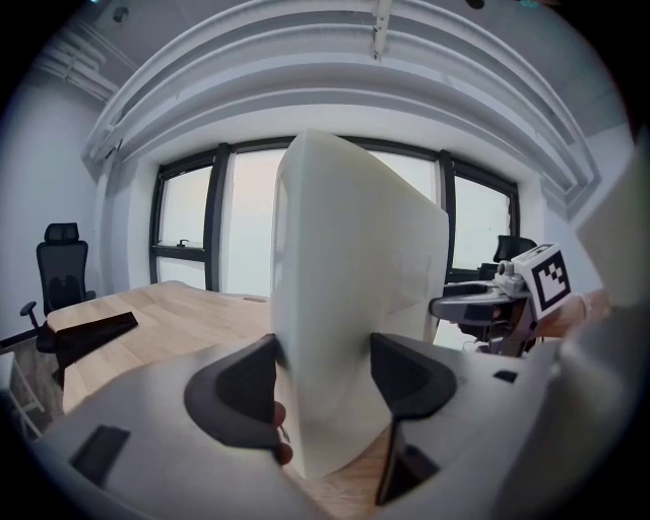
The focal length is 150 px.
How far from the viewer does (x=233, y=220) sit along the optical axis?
1.063 meters

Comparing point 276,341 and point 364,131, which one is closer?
point 276,341

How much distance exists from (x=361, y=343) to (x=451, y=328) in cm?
134.5

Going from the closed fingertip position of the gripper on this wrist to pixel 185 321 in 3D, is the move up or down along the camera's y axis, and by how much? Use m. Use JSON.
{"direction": "down", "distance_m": 0.160}

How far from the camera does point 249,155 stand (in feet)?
3.328

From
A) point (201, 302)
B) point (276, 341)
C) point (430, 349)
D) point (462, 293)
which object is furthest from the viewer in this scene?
point (201, 302)

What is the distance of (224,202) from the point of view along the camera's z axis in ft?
3.443

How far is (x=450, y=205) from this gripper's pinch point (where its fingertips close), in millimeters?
1204

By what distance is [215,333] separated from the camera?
378mm

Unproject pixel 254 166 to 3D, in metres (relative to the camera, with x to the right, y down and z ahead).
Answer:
(-0.534, -0.719, 1.018)

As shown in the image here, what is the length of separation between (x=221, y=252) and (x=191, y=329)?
86.6cm

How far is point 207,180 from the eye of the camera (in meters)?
1.033

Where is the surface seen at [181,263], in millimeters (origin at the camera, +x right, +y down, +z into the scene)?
(-1334, 40, 1134)

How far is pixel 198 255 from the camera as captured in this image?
1.070 metres

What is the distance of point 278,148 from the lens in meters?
0.986

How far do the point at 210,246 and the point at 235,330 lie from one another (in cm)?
87.3

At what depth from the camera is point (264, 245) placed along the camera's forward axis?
1053mm

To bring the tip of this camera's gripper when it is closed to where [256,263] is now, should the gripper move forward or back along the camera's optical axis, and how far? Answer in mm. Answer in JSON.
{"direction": "forward", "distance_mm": 960}

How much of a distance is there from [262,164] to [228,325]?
1.115 m

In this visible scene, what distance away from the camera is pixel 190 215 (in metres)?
1.094

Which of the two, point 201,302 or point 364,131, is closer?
point 201,302

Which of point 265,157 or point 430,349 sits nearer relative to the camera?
point 430,349

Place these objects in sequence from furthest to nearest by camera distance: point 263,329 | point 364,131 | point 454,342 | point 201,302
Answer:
point 454,342
point 364,131
point 201,302
point 263,329

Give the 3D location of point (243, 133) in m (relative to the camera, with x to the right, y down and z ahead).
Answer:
(-0.576, -0.901, 0.841)

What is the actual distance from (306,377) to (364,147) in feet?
4.066

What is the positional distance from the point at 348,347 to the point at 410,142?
50.75 inches

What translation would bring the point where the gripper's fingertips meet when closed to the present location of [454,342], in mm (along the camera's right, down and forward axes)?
(1038, 617, 810)
